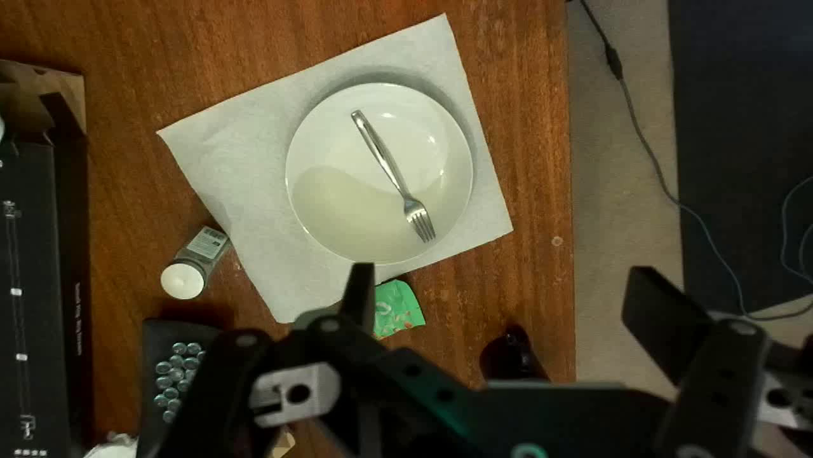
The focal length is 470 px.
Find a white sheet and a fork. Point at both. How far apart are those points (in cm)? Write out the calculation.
White sheet: pixel (241, 178), depth ≈ 55.0 cm
Fork: pixel (385, 158), depth ≈ 55.6 cm
Gap across the image ≈ 17.1 cm
Depth gap = 55.6 - 55.0 = 0.6 cm
Distance = √(gap across the image² + depth gap²) = √(17.1² + 0.6²) = 17.1 cm
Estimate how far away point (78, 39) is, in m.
0.489
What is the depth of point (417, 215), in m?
0.576
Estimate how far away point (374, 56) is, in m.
0.520
